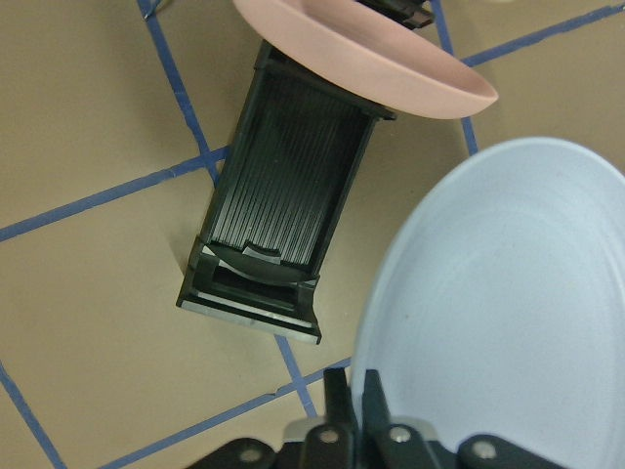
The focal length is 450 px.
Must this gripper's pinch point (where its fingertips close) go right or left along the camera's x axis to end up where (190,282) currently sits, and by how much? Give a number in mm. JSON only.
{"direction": "left", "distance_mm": 110}

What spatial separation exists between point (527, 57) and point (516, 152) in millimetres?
320

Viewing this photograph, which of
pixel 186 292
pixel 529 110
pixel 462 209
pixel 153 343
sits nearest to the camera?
pixel 462 209

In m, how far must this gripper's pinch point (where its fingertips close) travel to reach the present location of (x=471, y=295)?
0.073

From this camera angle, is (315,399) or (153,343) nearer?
(153,343)

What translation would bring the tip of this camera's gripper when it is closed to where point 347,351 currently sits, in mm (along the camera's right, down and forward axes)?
(20, 59, 299)

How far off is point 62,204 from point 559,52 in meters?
0.481

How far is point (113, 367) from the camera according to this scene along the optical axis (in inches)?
16.29

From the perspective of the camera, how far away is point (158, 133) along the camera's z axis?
381mm

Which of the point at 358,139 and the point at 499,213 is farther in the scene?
the point at 358,139

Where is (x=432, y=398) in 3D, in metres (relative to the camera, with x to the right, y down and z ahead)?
(0.049, 0.068, 0.190)

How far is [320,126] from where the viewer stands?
0.389 m

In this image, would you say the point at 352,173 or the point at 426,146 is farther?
the point at 426,146

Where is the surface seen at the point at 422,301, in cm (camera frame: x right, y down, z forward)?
(4.4, 2.7, 18.7)

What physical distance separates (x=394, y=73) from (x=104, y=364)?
14.15 inches

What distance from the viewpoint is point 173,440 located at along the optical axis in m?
0.440

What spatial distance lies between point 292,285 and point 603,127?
36.4cm

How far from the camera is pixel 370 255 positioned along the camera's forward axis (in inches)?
17.40

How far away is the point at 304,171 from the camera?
39.5 centimetres

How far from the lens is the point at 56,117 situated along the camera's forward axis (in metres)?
0.364

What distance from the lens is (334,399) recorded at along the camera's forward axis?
0.136 metres

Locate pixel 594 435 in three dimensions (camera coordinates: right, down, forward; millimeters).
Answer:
(136, 97, 219)

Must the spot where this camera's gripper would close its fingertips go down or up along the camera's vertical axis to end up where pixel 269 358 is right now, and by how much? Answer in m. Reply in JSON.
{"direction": "down", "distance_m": 0.062}

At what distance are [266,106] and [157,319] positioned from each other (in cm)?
21.3

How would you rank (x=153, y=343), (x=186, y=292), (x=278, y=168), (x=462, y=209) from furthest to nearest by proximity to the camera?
(x=153, y=343), (x=278, y=168), (x=186, y=292), (x=462, y=209)

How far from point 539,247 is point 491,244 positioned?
0.088ft

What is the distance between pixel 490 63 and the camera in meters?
0.431
